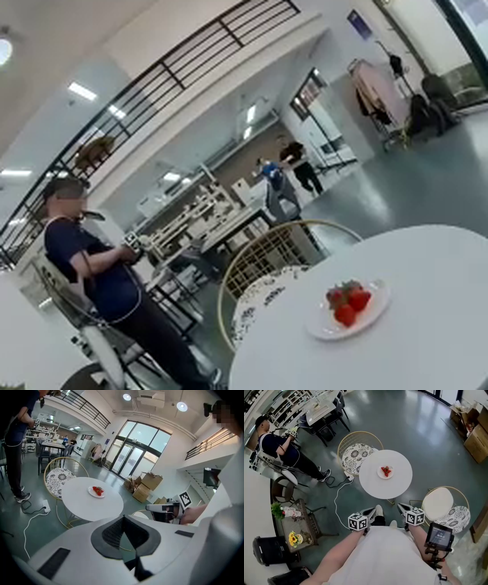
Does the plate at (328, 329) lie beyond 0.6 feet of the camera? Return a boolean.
True
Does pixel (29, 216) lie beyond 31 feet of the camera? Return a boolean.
False
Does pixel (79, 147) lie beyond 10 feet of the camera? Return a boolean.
True
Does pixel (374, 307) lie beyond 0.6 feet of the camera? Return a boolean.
True
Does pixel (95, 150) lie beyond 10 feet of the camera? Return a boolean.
True
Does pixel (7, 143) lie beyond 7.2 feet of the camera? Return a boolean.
True
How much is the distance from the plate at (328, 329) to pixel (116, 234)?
16.5 feet
